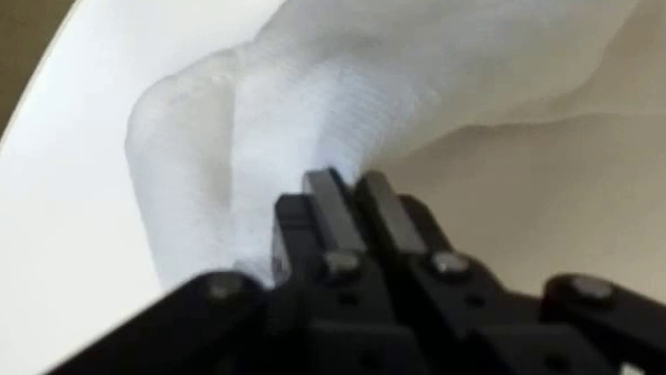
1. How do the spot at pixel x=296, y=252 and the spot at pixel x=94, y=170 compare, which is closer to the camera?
That would be the spot at pixel x=296, y=252.
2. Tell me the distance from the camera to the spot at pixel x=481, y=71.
The spot at pixel x=481, y=71 sits about 19.8 centimeters away.
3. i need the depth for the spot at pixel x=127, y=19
Roughly 28.1 centimeters.
